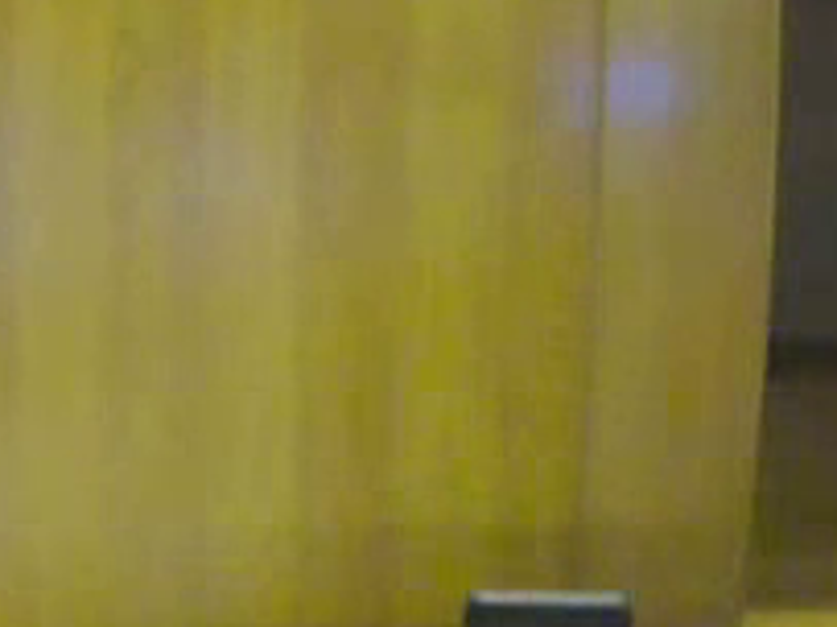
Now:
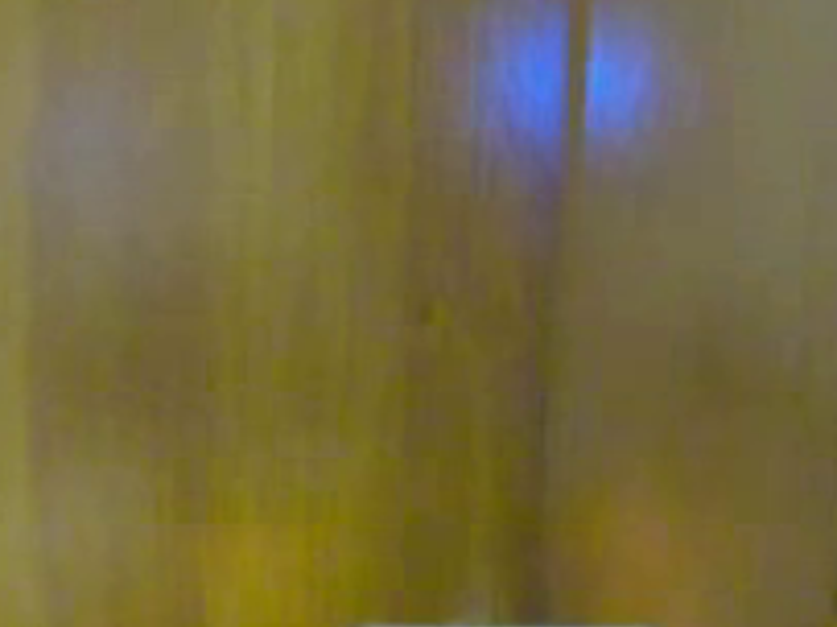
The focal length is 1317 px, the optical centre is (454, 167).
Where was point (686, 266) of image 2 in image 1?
[652, 381]
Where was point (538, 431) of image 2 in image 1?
[570, 470]
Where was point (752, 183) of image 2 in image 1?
[689, 336]
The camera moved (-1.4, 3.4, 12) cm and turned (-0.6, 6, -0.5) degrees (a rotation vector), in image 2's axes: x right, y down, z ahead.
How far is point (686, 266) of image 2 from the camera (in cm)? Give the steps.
Same point in image 1: (652, 381)
Lens distortion: too large to triangulate
Depth ≈ 14.7 cm
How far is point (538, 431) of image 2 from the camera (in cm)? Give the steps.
Same point in image 1: (570, 470)
Lens distortion: too large to triangulate
Depth ≈ 14.8 cm
